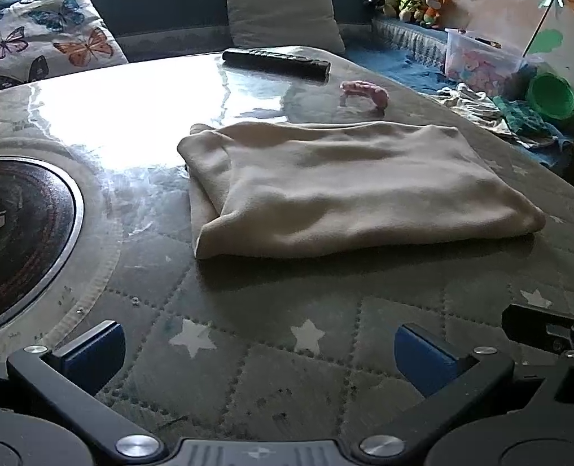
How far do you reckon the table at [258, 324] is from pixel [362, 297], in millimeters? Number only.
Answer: 66
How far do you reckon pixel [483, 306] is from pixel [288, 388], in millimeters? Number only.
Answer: 142
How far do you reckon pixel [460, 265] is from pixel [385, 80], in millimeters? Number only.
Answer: 424
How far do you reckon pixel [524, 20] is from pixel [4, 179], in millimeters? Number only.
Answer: 2150
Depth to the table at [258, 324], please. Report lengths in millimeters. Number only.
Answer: 224
